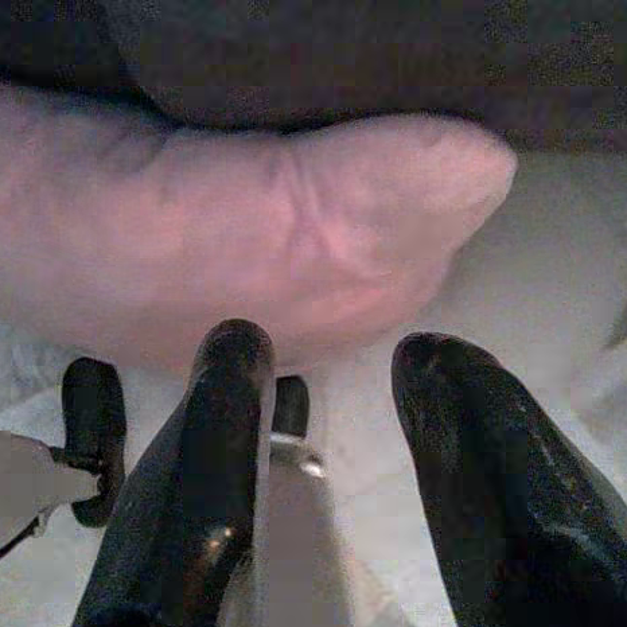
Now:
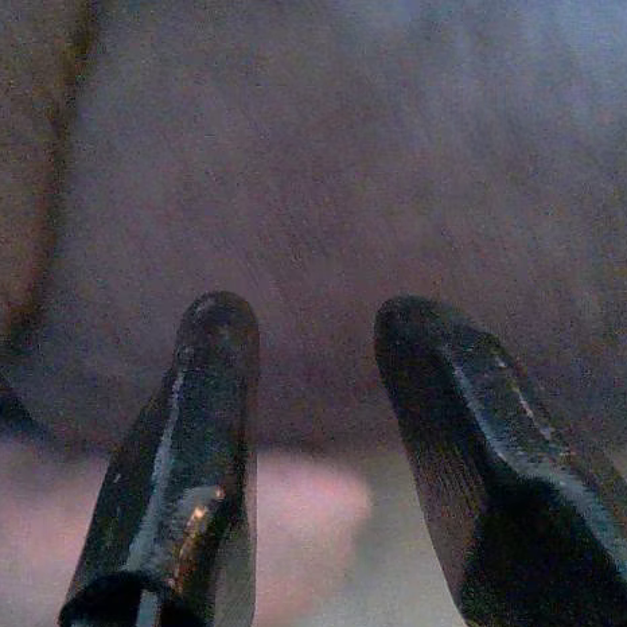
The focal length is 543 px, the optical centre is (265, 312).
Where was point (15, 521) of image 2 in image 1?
[81, 196]
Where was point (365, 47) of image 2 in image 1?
out of view
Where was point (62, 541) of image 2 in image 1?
[139, 215]
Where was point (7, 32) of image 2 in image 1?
out of view
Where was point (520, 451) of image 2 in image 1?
on the gripper
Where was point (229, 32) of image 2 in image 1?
out of view
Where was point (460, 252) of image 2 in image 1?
out of view
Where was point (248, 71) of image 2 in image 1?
out of view
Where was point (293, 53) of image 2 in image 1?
out of view
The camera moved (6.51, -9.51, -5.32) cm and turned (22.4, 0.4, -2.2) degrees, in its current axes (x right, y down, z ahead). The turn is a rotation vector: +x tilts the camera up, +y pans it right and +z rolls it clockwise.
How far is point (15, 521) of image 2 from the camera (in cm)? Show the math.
In image 1: (81, 196)
Lens distortion: small
Corrected for the turn = (81, 196) rotated by (-22.4, -0.4, 2.2) degrees = (79, 404)
Shift in y = 404 − 521 = -117 px
Pixels from centre = 404 − 312 = 92 px
Depth = (focal length × move down − pixels from centre × move ahead) / shift = (543 × (-9.51) − 92 × (-5.32)) / (-117) = (-5163.93 − (-489.44)) / (-117) = -4674.49 / (-117) = 40.0 cm
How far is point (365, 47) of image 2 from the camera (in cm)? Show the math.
In image 1: out of view, so can't triangulate
Depth ≈ 29.7 cm
